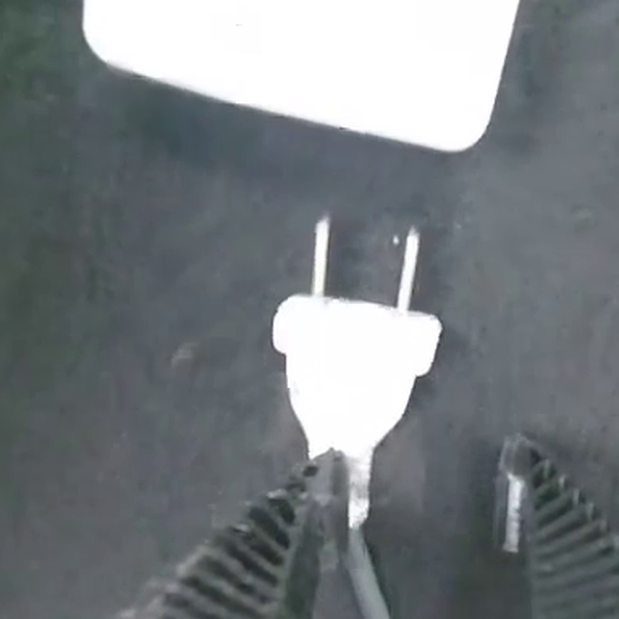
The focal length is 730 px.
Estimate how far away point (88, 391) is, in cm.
12.0
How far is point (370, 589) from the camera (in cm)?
13.3
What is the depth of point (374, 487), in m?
0.13
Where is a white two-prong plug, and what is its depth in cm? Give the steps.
Pixel: (357, 354)
Opposite edges: (273, 332), (410, 390)
Apparent size = √((410 − 273)² + (390 − 332)²) = 149 px
Real size ≈ 2.4 cm
Distance = focal length × real size ÷ apparent size = 730 × 2.4 ÷ 149 = 11.8 cm
